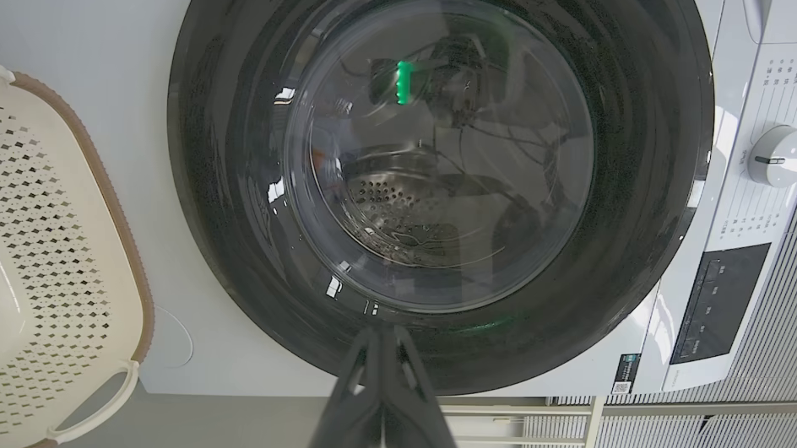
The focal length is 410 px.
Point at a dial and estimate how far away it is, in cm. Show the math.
Position in the image: (780, 154)
Opposite edges: (774, 187), (789, 125)
Size in pixels = √((789 − 774)² + (187 − 125)²) = 64 px
True size ≈ 5.2 cm
Depth = focal length × true size / size in pixels = 410 × 5.2 / 64 = 33.3 cm
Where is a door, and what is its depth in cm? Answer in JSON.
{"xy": [225, 182], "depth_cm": 36.9}
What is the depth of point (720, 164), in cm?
35.2
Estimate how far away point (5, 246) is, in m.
0.404
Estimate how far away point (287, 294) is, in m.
0.415
